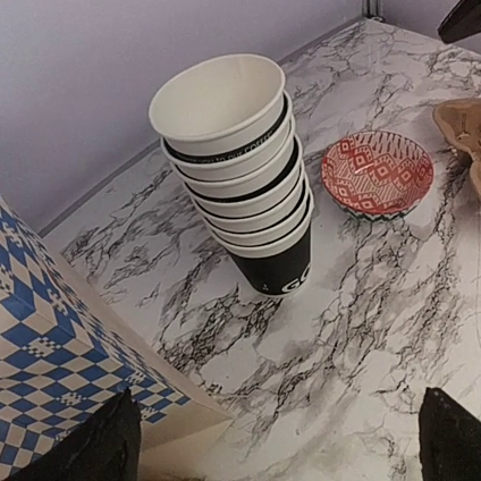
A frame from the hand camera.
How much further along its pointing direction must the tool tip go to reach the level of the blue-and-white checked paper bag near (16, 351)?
About 0.022 m.
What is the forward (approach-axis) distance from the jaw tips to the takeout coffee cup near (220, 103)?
About 0.213 m along the axis.
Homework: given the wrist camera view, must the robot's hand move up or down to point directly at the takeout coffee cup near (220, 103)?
Direction: up.
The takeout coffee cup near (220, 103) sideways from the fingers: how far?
0.041 m left, approximately.
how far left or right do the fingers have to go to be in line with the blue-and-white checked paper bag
0.099 m left or so.
